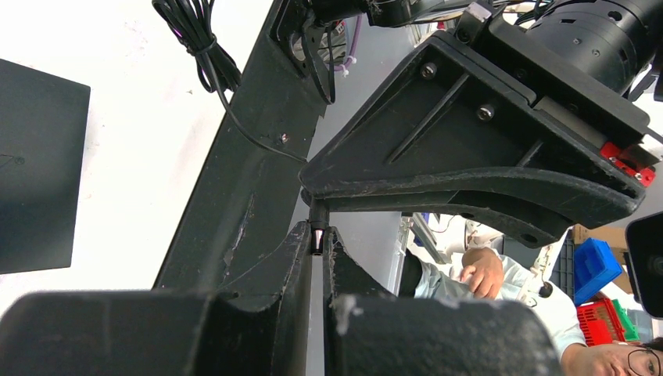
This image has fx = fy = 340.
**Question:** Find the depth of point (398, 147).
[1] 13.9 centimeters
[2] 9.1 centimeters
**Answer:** [1]

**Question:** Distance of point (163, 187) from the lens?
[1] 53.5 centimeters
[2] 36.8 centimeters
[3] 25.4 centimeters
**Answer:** [3]

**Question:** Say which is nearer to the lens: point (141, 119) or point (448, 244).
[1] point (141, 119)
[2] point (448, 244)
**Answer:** [1]

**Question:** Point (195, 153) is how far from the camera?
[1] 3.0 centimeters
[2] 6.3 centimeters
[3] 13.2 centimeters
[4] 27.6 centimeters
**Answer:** [4]

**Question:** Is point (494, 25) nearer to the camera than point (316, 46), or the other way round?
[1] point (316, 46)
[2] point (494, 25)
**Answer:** [2]

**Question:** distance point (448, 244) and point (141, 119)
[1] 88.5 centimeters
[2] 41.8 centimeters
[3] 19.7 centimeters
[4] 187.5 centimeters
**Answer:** [1]

